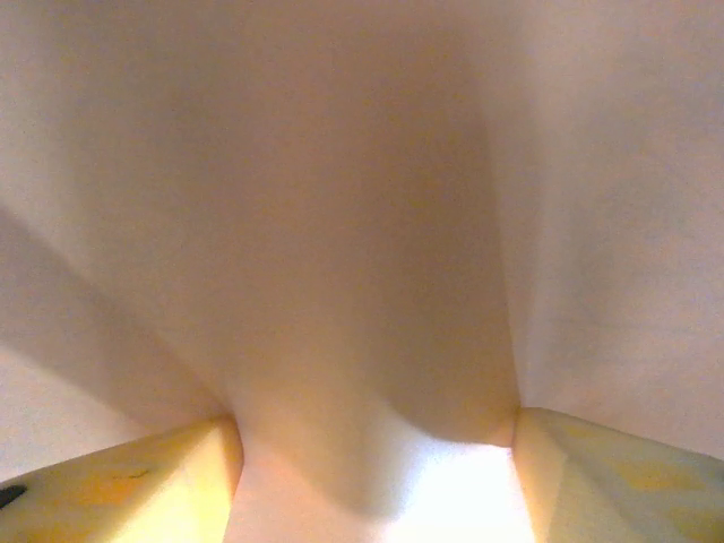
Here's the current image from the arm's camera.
Question: Is distance camera to the spot at pixel (660, 468) smaller than 0.04 meters?
Answer: nope

Question: Is distance camera to the spot at pixel (160, 183) smaller than 0.04 meters?
Answer: nope

Question: Is distance camera to the sheet located at (341, 226) smaller than 0.18 meters?
Answer: yep

